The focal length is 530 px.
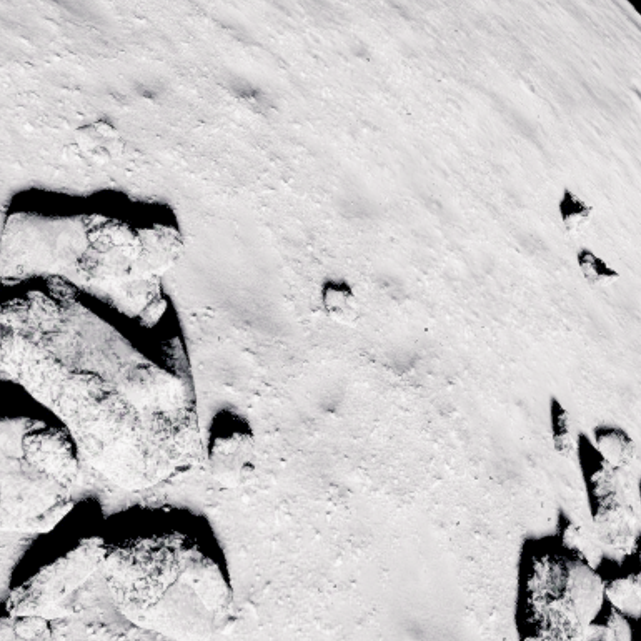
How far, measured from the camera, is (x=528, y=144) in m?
11.5

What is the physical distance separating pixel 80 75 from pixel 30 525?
4554mm

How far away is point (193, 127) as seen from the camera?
6252mm

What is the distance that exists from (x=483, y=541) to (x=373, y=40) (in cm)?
809

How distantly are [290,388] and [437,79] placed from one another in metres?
7.23

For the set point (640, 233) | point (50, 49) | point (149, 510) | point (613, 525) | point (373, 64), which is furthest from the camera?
point (640, 233)

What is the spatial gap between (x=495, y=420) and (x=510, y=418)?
365 mm

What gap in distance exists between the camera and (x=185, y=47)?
21.9 ft

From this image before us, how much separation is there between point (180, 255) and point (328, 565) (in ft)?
11.3

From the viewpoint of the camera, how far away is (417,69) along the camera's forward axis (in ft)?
32.6

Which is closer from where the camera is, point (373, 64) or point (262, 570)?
point (262, 570)

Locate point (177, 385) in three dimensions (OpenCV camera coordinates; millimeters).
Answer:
(-1239, 557, 4430)

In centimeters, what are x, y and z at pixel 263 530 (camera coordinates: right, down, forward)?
(-56, 201, 501)

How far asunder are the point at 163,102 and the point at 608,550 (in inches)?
352

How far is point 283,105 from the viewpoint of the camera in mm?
7418

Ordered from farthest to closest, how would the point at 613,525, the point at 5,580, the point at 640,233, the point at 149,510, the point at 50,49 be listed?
the point at 640,233 → the point at 613,525 → the point at 50,49 → the point at 149,510 → the point at 5,580

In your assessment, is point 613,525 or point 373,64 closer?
point 613,525

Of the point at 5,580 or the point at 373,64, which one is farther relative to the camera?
the point at 373,64

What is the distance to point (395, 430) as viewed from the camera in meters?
6.58

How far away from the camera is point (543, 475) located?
8.14 meters

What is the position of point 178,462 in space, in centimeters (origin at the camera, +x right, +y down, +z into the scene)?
(-121, 120, 437)

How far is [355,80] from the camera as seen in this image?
8.68 metres

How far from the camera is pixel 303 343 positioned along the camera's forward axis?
614cm
